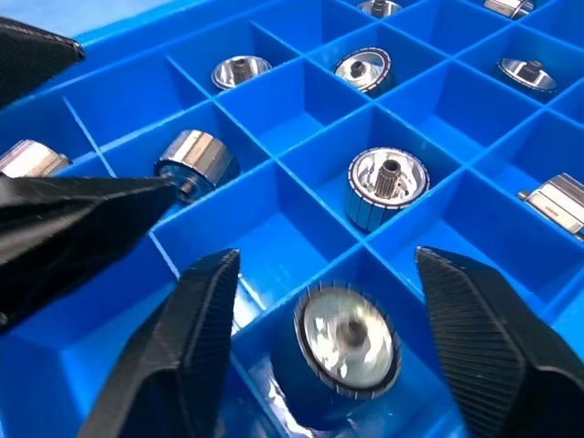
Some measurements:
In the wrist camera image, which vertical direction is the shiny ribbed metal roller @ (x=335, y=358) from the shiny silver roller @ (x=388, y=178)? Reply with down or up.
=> down
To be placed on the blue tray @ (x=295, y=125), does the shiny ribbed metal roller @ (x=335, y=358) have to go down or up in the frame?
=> up
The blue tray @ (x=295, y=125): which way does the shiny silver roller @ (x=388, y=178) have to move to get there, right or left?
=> left
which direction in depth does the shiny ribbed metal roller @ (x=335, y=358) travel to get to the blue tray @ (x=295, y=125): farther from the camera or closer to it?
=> farther
